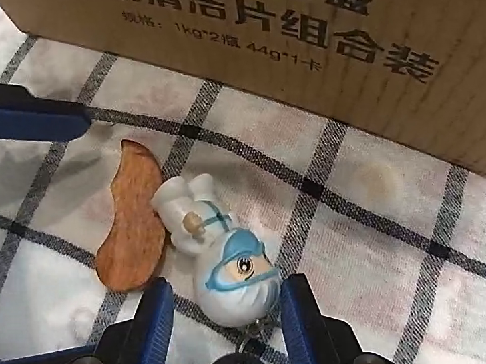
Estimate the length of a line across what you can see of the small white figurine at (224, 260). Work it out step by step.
Real span ≈ 5.0 cm
Opposite edges: (183, 178), (254, 321)
Span in pixels = sqrt((254 - 183)^2 + (321 - 178)^2) = 160 px
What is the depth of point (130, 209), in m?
0.138
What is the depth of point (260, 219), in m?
0.144
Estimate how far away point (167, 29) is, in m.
0.133
